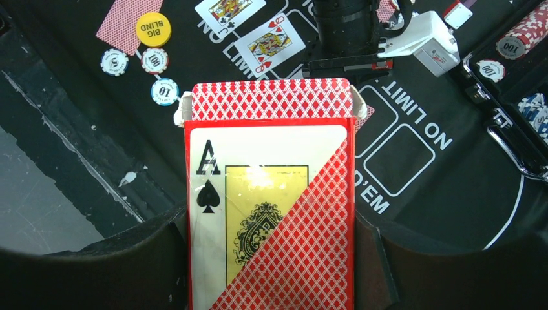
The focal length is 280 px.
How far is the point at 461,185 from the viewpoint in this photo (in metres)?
0.415

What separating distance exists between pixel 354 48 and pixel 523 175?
34.7 centimetres

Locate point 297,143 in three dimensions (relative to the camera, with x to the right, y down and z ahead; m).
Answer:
(0.008, -0.005, 0.103)

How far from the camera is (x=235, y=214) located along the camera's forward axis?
10.5 centimetres

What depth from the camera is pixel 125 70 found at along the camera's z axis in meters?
0.404

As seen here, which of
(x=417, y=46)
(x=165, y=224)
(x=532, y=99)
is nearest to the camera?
(x=165, y=224)

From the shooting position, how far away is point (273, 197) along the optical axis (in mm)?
104

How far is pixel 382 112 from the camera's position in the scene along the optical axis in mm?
414

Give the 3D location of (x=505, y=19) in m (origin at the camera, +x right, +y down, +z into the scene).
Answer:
(0.351, -0.212, 0.422)

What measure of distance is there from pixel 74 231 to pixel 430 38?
0.504 meters

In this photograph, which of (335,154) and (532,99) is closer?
(335,154)

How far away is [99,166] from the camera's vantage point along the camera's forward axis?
40.1cm

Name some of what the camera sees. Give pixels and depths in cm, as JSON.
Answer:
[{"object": "card box", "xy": [278, 187], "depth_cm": 10.4}]

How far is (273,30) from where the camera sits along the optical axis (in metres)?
0.412

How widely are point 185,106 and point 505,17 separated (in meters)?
0.533

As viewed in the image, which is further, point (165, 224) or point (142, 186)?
point (142, 186)

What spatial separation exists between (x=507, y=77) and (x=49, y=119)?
2.189ft

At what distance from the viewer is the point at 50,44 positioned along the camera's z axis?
1.322ft
